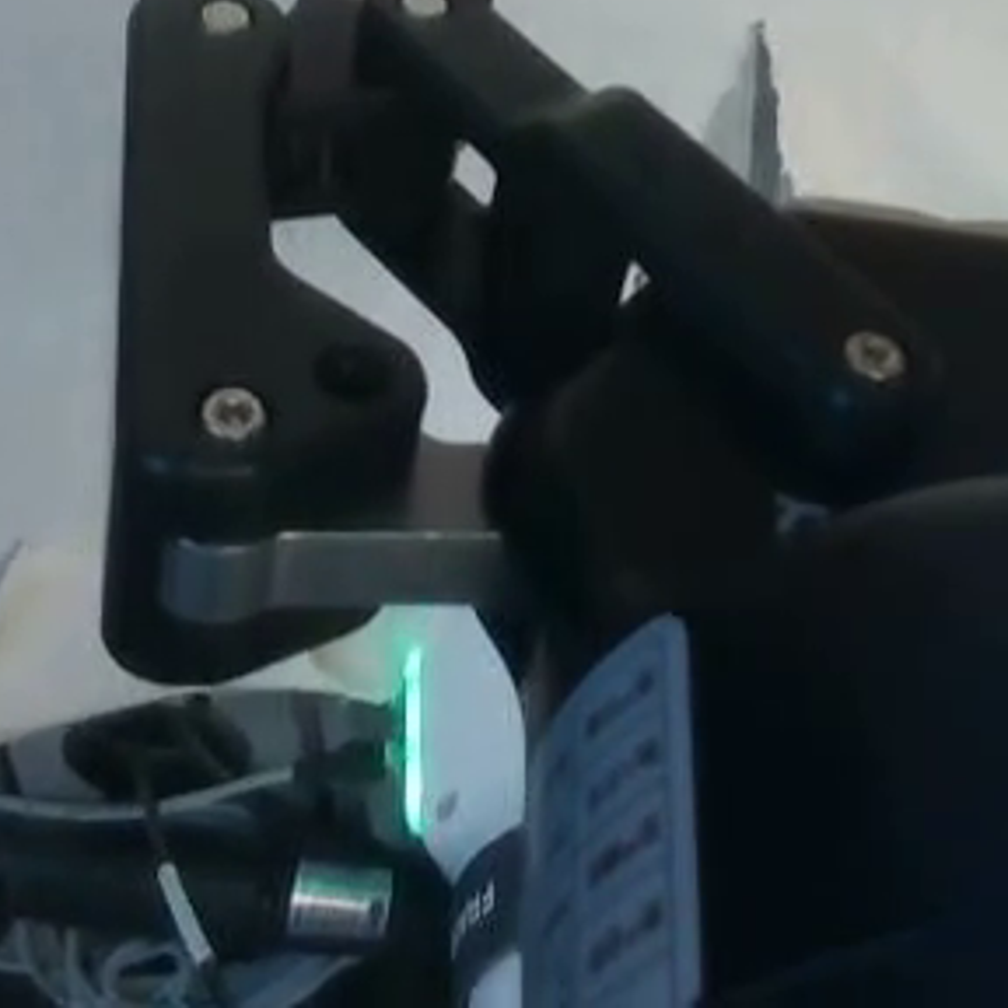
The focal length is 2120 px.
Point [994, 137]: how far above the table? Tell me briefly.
Point [994, 137] is 0 millimetres above the table.
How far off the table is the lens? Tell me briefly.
The camera is 449 millimetres above the table.
